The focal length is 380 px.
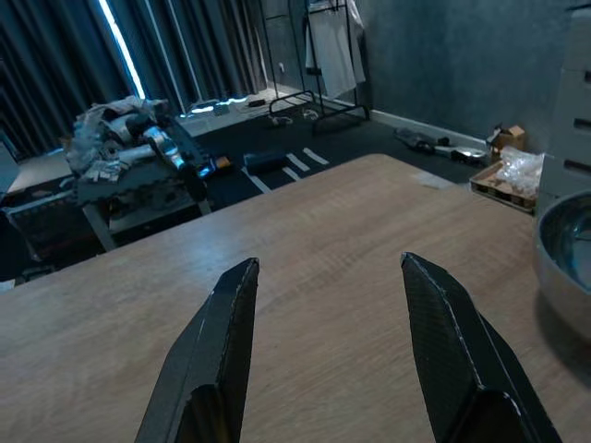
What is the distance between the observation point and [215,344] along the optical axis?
0.237 feet

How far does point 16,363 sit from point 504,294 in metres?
0.407

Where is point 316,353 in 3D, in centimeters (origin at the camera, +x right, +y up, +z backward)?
(1.3, -9.6, -27.4)

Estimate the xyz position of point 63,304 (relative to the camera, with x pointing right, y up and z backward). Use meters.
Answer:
(-0.242, -0.086, -0.386)

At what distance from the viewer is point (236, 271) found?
0.328 ft

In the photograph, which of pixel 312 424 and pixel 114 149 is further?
pixel 114 149

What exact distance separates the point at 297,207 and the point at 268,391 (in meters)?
0.250

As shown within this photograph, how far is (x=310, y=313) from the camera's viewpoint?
0.310 m

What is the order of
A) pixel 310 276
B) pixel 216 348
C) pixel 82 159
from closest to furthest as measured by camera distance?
1. pixel 216 348
2. pixel 310 276
3. pixel 82 159

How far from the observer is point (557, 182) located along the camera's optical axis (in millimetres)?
1325

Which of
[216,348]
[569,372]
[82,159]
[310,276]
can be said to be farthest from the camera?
[82,159]

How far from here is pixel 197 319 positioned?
8.1cm

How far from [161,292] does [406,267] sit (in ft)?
1.044

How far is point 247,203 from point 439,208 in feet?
0.786

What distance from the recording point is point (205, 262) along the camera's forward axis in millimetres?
402

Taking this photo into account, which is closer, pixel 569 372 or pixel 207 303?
pixel 207 303

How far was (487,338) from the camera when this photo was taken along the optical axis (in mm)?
74

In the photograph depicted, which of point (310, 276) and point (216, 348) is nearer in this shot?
point (216, 348)

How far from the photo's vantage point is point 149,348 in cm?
31.3

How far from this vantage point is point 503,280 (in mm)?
301

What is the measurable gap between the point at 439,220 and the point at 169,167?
4.091 ft

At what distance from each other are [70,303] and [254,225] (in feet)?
0.681

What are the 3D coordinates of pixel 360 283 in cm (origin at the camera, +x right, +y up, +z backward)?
(5.4, -5.5, -33.0)
